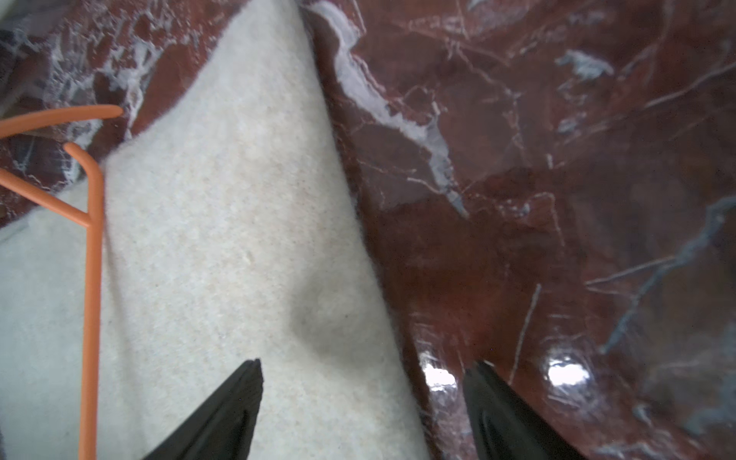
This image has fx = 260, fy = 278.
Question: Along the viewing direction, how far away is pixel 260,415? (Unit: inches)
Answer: Somewhere near 5.1 in.

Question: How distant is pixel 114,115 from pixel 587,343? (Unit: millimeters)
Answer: Roughly 290 mm.

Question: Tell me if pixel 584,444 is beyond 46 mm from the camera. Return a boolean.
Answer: true

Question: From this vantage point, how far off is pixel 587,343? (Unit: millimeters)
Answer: About 92 mm from the camera.

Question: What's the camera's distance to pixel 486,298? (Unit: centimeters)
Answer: That's 10.3 cm.

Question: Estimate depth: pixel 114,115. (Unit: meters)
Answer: That's 0.180 m.

